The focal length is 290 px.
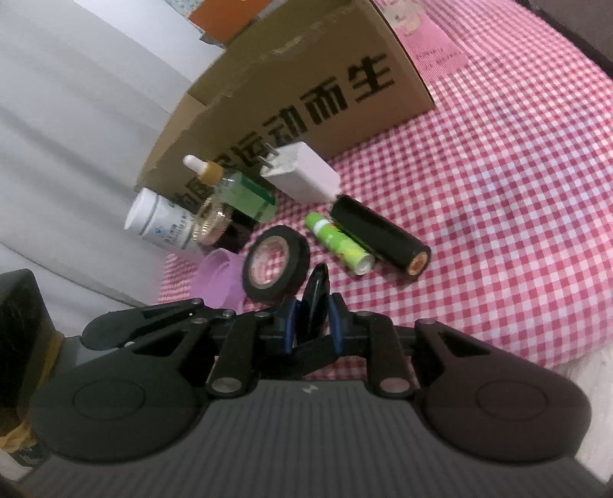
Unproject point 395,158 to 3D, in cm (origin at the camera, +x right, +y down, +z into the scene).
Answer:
(6.6, -6.7, 21.1)

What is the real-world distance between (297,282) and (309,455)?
0.589ft

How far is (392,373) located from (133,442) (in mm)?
59

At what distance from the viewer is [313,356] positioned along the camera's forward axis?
113 millimetres

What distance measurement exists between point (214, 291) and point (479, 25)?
1.319 feet

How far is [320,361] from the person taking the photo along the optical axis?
0.373 feet

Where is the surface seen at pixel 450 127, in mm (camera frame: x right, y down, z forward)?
(106, -89, 188)

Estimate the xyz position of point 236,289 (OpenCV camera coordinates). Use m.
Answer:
(-0.064, 0.038, 0.242)

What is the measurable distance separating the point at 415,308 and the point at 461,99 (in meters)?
0.169

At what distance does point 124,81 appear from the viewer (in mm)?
1145

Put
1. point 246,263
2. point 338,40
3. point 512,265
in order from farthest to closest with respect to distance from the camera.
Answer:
1. point 246,263
2. point 338,40
3. point 512,265

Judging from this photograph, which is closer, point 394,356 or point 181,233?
point 394,356

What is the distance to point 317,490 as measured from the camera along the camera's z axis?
32mm

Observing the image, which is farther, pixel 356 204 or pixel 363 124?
pixel 363 124

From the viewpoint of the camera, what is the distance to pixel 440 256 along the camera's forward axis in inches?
6.34

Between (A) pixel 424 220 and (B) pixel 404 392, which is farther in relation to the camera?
(A) pixel 424 220

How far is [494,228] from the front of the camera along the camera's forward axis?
144 millimetres

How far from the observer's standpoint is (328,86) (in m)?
0.194

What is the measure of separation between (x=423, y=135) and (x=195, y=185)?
9.10 inches

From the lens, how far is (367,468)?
1.45 inches

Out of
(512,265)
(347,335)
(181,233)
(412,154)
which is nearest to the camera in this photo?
(347,335)

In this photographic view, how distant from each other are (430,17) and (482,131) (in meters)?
0.215

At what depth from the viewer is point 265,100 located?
8.02 inches
